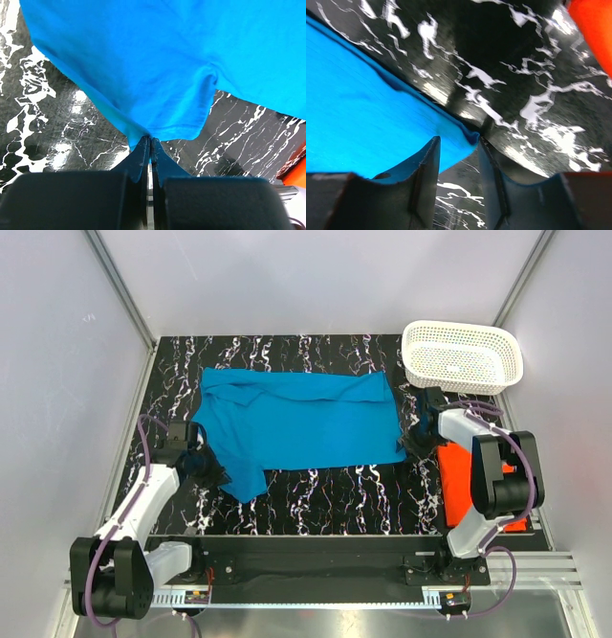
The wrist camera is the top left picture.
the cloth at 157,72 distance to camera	177 mm
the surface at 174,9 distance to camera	154 mm
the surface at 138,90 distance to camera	180 mm
